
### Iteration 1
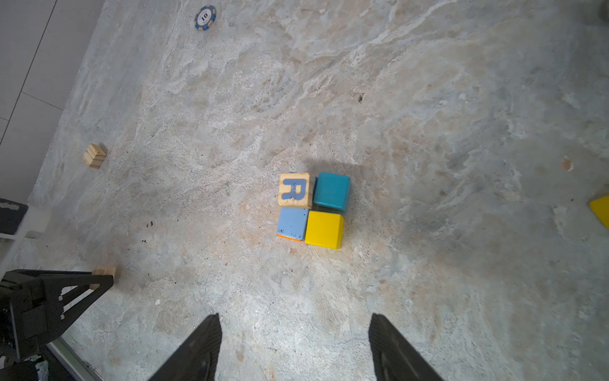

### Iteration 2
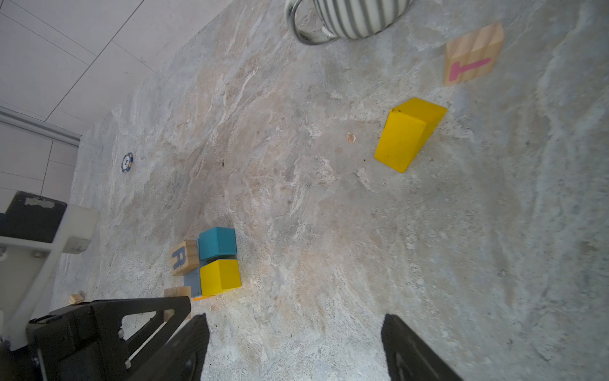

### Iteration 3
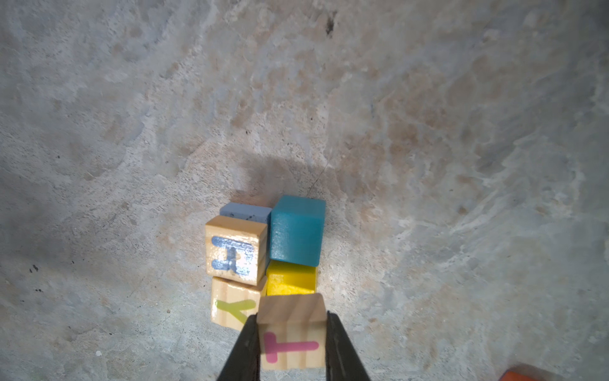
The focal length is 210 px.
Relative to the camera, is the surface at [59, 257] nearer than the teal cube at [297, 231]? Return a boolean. false
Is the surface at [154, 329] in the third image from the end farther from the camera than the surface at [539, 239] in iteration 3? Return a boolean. true
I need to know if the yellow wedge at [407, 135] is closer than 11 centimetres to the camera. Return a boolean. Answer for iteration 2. false
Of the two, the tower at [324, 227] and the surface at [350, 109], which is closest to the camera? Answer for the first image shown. the tower at [324, 227]
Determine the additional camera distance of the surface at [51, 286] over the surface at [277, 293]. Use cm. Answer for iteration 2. ~32.2 centimetres
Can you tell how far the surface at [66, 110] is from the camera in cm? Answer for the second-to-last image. ~56.9 centimetres
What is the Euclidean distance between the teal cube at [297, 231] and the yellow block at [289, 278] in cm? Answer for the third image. ~2.9 centimetres
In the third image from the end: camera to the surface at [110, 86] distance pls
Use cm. ~40.5 centimetres
